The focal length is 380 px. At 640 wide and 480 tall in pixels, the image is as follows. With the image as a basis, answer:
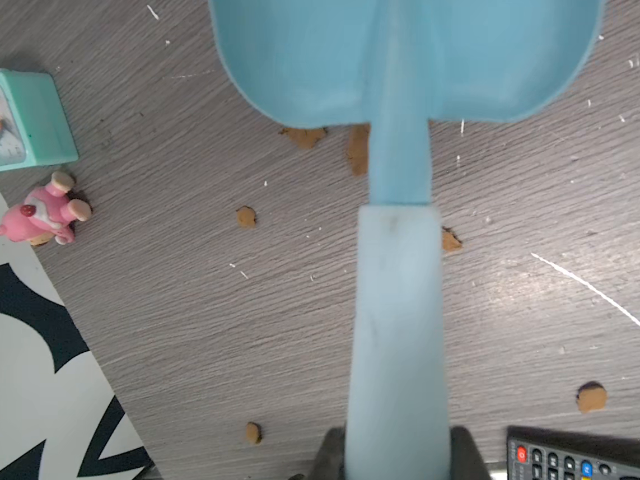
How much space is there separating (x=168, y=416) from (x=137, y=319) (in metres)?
0.092

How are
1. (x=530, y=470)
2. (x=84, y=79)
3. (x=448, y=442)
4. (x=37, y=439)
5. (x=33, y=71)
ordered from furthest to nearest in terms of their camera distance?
(x=37, y=439) > (x=33, y=71) > (x=84, y=79) > (x=530, y=470) > (x=448, y=442)

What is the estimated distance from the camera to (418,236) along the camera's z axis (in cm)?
7.5

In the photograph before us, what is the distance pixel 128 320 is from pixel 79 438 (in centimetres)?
16.4

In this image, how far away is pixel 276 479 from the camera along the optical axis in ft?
1.084

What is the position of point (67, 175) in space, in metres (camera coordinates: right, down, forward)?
(-0.188, -0.047, 0.332)

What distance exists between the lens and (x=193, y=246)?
296 mm

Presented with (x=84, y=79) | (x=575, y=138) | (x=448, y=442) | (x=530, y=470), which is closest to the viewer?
(x=448, y=442)

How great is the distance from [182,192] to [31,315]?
0.253m

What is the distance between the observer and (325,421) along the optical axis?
0.286 meters

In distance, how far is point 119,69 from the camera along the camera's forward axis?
11.00 inches

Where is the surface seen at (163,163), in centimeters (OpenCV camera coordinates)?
(-10.4, -5.0, 28.6)

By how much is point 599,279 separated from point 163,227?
0.950 ft

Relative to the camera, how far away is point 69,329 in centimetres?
44.9

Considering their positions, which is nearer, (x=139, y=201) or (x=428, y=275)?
(x=428, y=275)

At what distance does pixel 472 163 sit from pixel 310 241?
0.366 ft

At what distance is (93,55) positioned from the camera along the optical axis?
0.938ft

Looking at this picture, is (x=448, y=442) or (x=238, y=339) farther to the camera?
(x=238, y=339)

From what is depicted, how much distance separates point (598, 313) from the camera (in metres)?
0.174

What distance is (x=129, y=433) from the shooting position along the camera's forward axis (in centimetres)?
46.5

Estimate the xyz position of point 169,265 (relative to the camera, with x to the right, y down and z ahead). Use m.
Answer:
(-0.110, 0.018, 0.314)

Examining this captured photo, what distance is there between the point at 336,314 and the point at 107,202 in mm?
199
